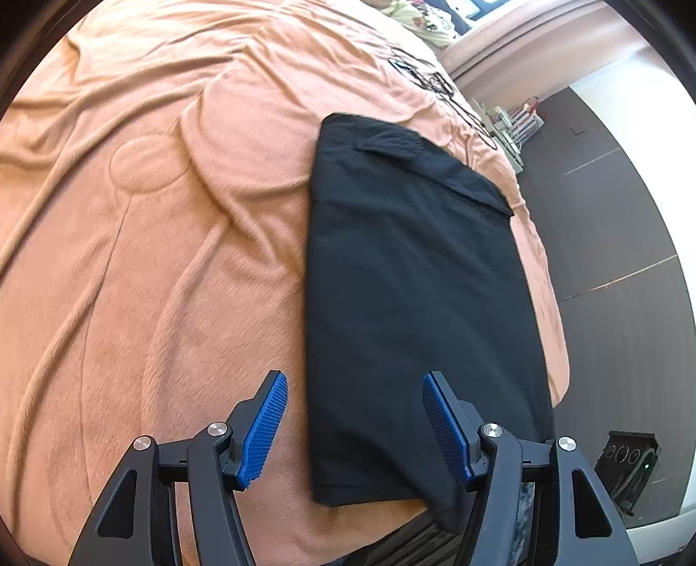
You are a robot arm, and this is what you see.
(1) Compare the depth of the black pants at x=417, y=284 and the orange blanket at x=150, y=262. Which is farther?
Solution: the black pants
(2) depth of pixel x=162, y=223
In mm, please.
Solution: 120mm
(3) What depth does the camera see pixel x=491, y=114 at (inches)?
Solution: 48.0in
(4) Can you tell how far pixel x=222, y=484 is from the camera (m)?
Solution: 0.048m
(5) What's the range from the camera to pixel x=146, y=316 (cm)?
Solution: 10.1cm
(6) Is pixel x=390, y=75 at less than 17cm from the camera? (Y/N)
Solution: N
